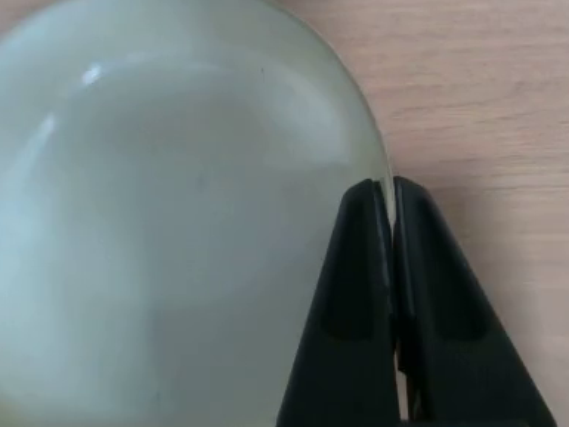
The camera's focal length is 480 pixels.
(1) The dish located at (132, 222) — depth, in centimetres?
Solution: 17 cm
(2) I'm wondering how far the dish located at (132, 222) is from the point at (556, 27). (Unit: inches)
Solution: 6 in
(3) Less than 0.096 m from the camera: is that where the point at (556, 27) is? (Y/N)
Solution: N
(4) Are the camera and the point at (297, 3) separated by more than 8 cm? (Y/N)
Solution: Y
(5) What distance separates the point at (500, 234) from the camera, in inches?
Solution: 5 in
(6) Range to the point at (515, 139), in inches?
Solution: 6 in
